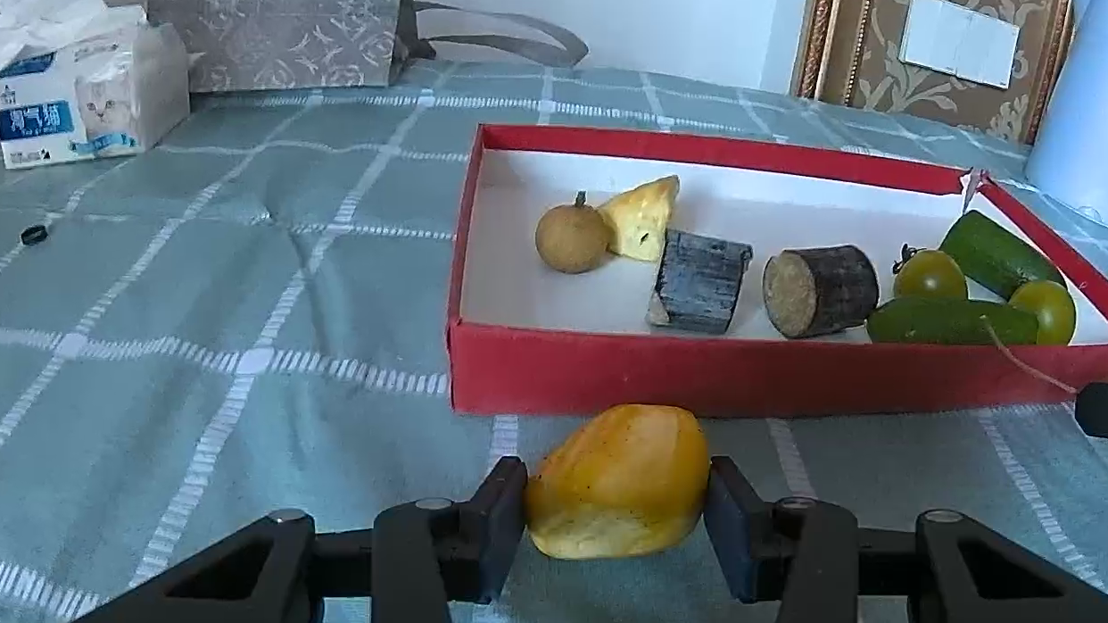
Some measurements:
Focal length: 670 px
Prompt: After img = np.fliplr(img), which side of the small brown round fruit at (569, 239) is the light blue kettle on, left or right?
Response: left

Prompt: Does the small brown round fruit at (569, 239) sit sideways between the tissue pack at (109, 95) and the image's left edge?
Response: no

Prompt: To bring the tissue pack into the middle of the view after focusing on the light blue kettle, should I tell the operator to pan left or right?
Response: left

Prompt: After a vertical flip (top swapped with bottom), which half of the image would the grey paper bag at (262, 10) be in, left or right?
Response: left

